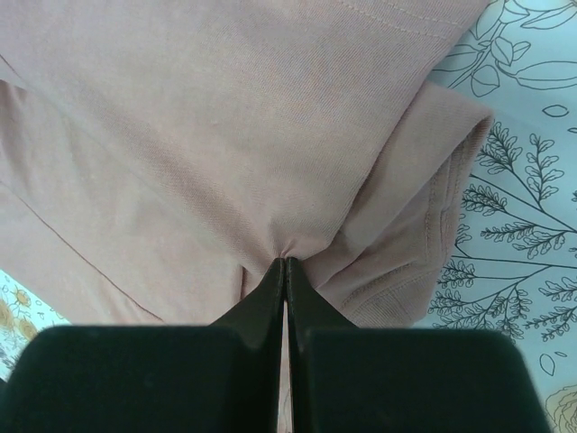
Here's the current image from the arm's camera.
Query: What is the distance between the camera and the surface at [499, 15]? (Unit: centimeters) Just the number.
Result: 11.0
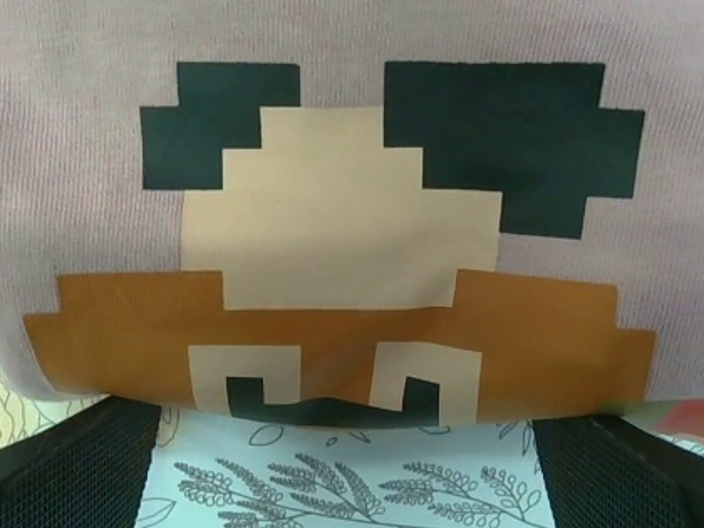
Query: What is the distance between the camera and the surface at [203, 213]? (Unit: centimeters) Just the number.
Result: 11.5
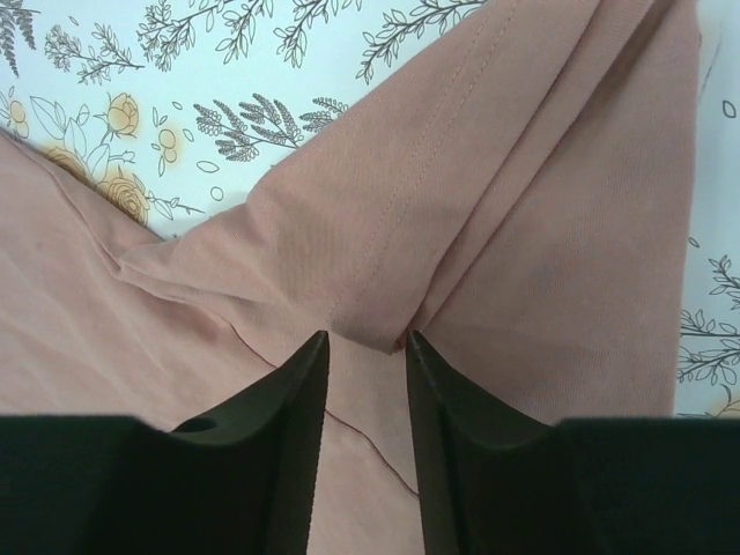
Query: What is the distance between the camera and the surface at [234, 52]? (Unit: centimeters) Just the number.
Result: 16.5
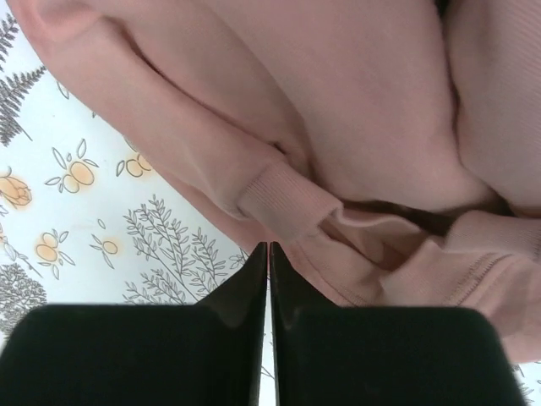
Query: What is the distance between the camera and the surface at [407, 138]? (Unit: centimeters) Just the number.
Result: 10.7
